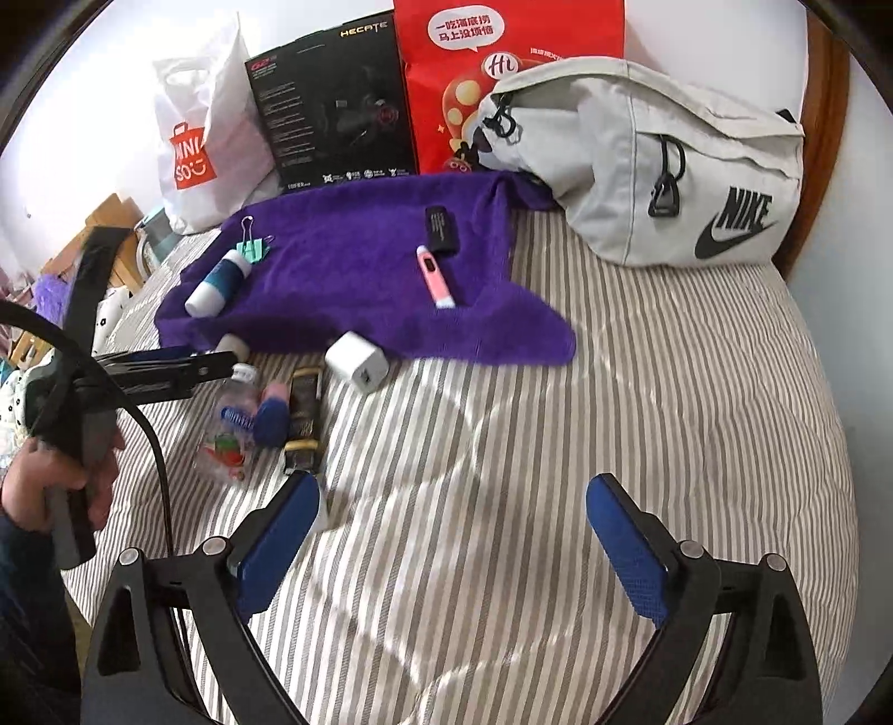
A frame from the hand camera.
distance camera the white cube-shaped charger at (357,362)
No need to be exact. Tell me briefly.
Estimated at 8 inches.
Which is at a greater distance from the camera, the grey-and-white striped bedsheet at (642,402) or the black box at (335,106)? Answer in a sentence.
The black box is the farther one.
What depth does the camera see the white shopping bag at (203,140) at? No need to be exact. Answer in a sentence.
That's 11 inches.
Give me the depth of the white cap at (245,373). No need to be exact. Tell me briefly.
Roughly 8 inches.
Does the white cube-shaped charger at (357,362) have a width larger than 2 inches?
no
